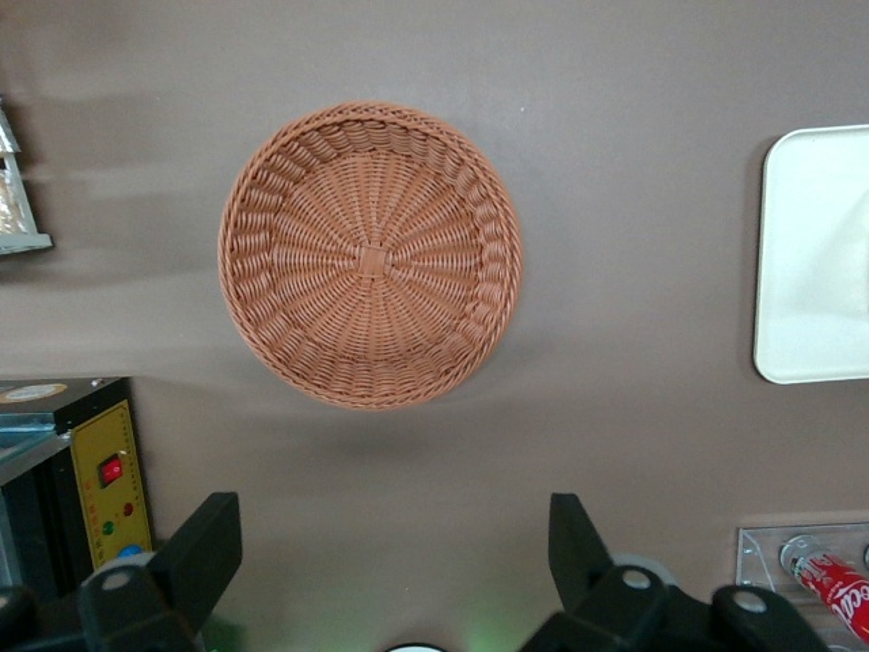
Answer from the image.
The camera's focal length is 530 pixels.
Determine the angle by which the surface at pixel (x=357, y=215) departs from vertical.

86°

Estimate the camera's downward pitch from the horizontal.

79°

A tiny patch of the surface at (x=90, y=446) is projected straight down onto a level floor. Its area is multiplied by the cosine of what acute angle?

88°

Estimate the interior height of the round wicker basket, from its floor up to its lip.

44 millimetres

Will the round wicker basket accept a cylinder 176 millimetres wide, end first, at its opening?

yes

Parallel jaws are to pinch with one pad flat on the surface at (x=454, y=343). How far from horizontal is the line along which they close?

43°

